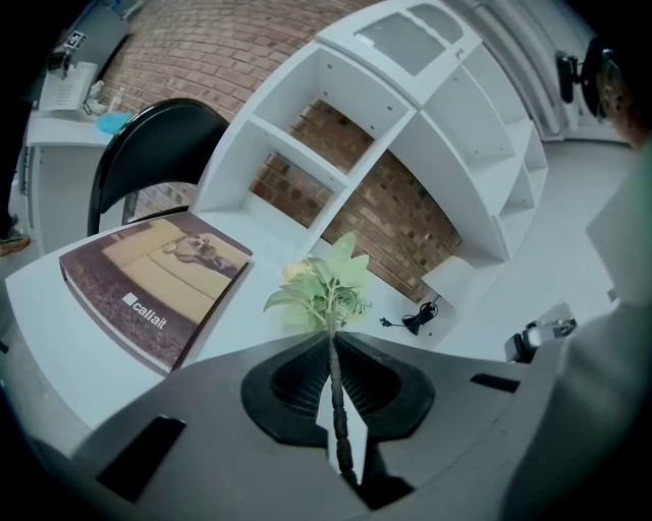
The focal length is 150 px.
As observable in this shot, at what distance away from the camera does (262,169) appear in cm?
50.4

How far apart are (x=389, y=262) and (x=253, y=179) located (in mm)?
647

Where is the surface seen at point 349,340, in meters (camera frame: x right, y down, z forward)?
(0.014, 0.054, 0.093)

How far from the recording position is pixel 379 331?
0.396 meters

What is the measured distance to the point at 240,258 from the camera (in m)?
0.232

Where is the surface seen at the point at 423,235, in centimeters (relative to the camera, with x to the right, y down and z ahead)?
(44.9, -10.6, 65.8)

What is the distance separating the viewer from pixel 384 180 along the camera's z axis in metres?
0.556

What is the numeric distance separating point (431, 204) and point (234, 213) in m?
0.779

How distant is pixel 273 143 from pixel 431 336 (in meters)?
0.904

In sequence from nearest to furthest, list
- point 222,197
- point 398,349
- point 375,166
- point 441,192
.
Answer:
1. point 398,349
2. point 222,197
3. point 441,192
4. point 375,166

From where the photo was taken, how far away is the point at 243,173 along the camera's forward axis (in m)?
0.360

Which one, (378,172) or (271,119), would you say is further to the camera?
(378,172)

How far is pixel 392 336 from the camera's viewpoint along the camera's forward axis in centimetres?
41.6

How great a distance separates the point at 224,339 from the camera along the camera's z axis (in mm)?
141

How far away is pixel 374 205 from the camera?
589 millimetres

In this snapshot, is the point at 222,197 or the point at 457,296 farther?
the point at 457,296

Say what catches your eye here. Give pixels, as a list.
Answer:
- brown paper catalogue (151, 287)

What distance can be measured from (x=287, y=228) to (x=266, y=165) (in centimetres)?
26.0
